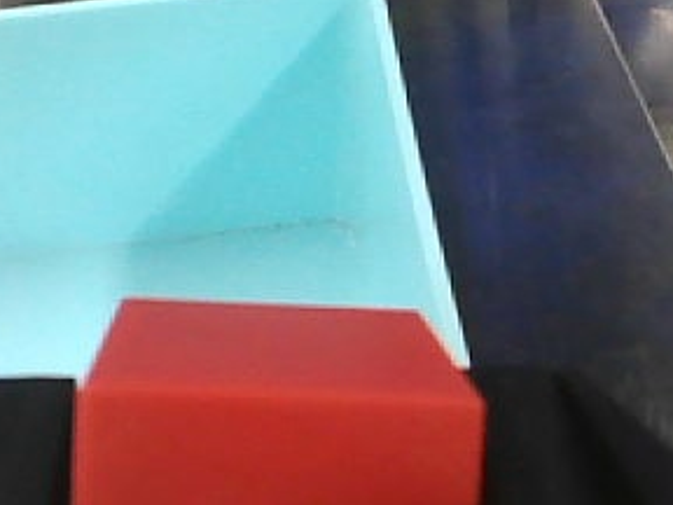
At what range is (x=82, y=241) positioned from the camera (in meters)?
0.404

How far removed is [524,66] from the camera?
18.53 inches

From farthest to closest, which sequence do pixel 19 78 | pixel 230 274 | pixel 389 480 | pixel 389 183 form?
pixel 230 274, pixel 19 78, pixel 389 183, pixel 389 480

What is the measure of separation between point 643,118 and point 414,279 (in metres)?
0.196

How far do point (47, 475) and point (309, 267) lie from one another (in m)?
0.303

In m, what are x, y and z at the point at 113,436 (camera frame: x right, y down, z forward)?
(-0.018, 0.015, 0.094)

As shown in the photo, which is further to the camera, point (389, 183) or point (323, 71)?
point (323, 71)

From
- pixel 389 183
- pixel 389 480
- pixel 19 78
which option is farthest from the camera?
pixel 19 78

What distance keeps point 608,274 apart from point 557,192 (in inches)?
1.55

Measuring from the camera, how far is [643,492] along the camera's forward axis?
93 millimetres

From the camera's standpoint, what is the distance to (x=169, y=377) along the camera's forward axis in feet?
0.314

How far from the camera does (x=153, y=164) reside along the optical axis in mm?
383

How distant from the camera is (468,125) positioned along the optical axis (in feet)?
1.472

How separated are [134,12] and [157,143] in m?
0.051

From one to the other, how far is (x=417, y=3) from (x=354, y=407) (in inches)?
16.61

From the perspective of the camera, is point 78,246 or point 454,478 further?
point 78,246

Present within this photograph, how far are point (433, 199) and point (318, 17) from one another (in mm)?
98

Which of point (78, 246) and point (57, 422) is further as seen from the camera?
point (78, 246)

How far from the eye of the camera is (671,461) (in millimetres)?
101

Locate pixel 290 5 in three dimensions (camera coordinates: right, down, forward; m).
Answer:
(-0.014, -0.075, 0.347)

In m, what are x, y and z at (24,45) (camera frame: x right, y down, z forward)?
(-0.095, -0.063, 0.343)

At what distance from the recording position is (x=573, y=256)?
0.405 m

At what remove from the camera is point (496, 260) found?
40.4 cm
